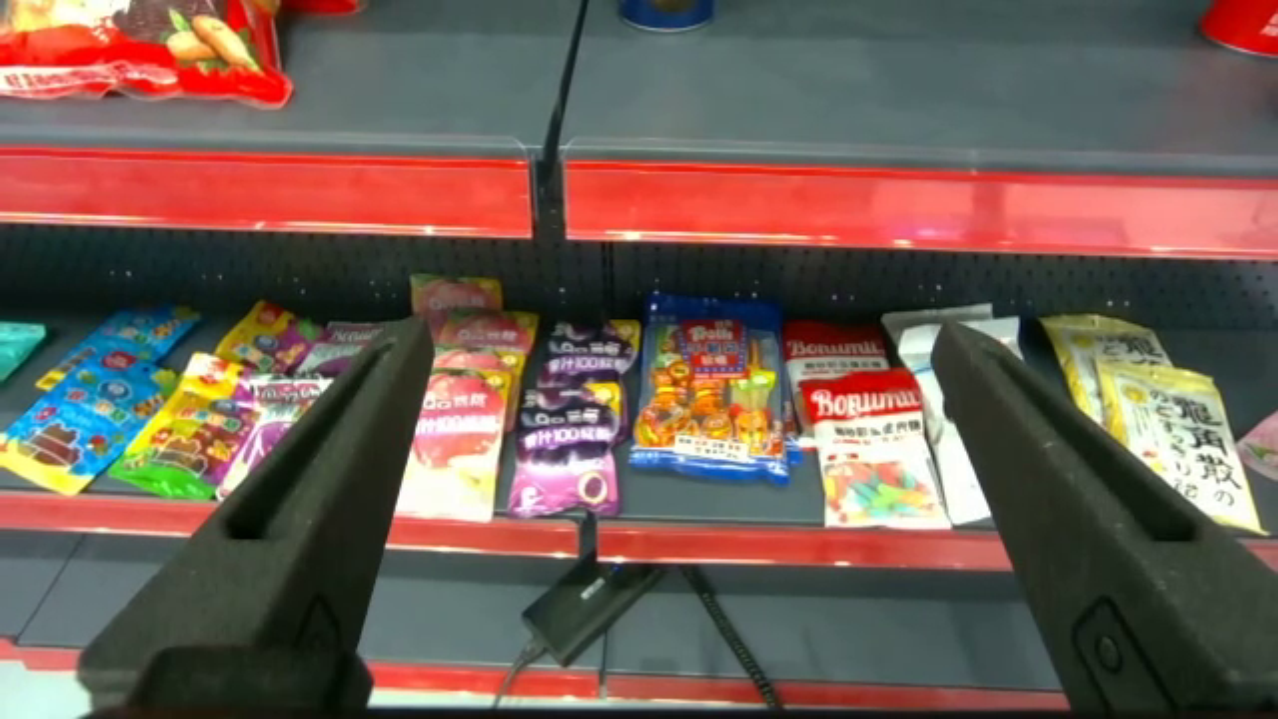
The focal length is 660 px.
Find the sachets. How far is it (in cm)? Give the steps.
Pixel: (697, 390)
Endpoints: (644, 382), (788, 393)
Apparent span = sqrt((788 - 644)**2 + (393 - 382)**2) = 144 px
True span ~ 15.6 cm
Distance from the camera = focal length * true span / apparent span = 660 * 15.6 / 144 = 71.5 cm
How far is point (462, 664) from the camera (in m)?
0.930
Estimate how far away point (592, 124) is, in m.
0.356
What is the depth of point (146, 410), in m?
0.744
